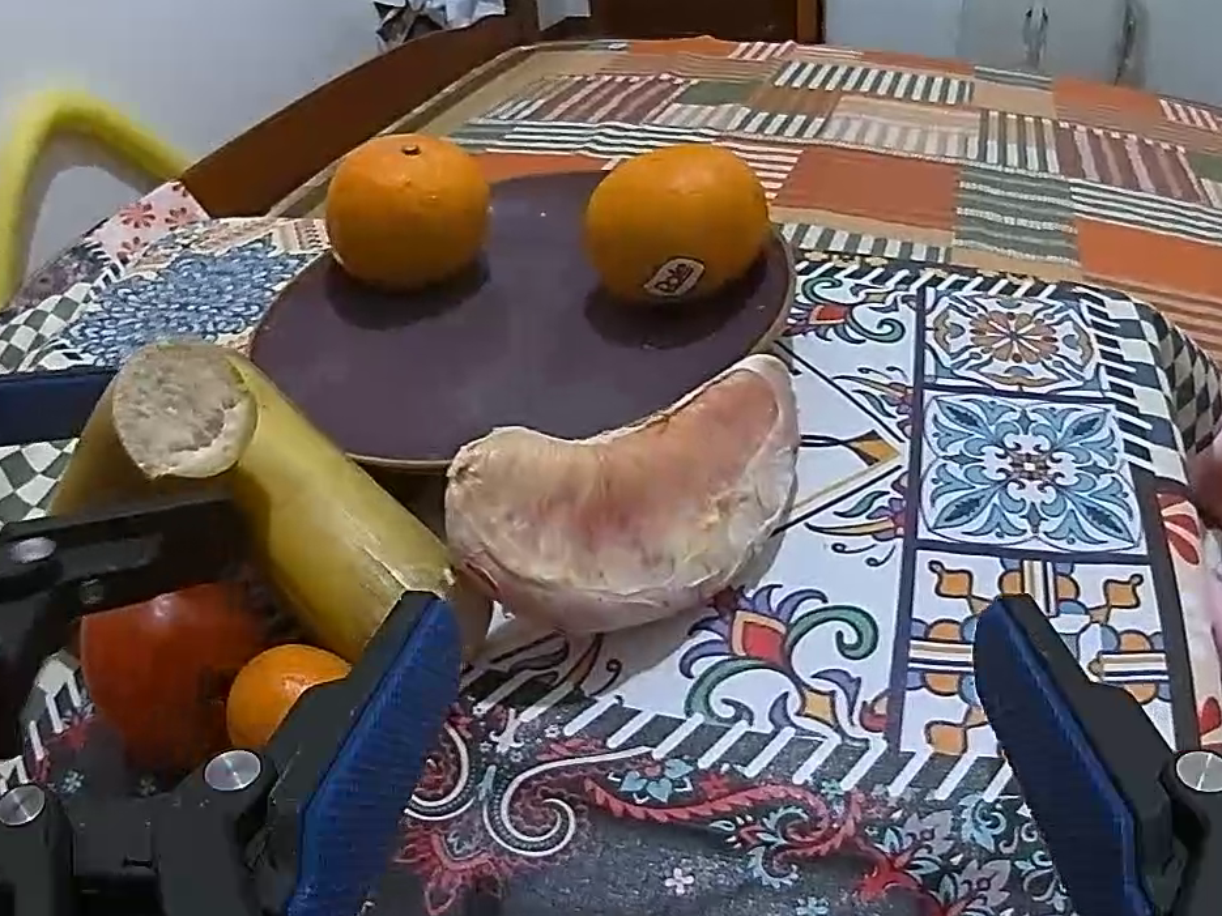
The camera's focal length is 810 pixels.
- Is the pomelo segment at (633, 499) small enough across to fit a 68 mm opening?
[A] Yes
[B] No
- A
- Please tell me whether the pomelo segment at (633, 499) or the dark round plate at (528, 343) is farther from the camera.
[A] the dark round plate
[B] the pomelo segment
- A
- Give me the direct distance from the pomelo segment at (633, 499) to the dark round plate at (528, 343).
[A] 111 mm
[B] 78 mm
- A
